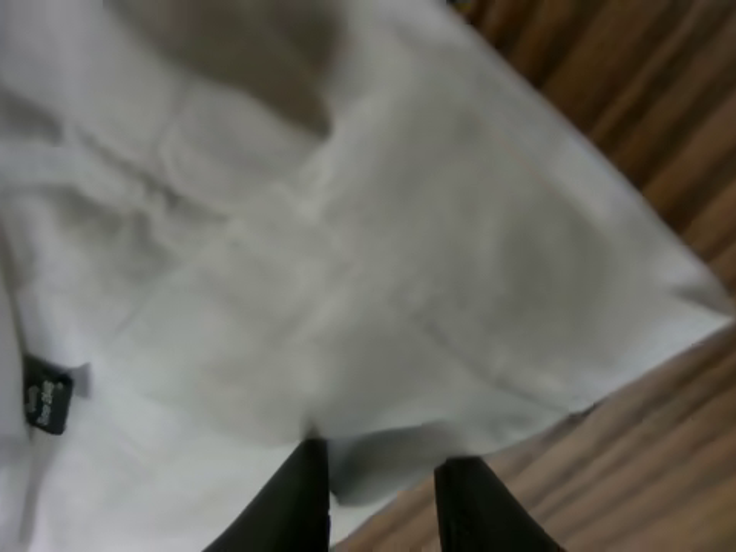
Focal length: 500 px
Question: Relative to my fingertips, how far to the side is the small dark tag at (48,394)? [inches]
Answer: 2.8 in to the left

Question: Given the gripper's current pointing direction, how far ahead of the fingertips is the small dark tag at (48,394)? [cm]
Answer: about 0.9 cm

